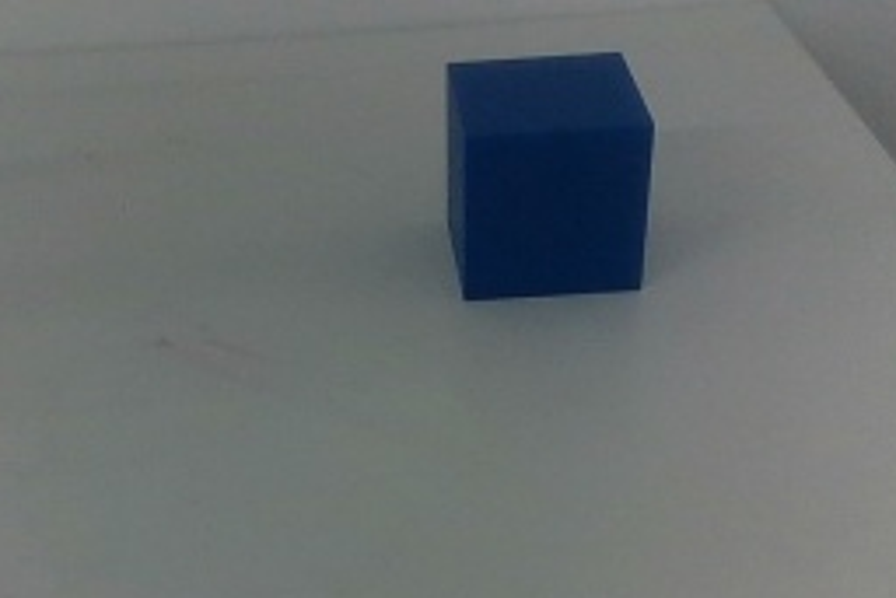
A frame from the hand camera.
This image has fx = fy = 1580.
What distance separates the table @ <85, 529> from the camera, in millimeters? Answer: approximately 374 mm
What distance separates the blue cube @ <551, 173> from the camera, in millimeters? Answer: approximately 426 mm
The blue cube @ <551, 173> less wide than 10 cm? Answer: yes
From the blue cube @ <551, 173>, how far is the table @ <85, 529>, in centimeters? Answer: approximately 16.0 cm
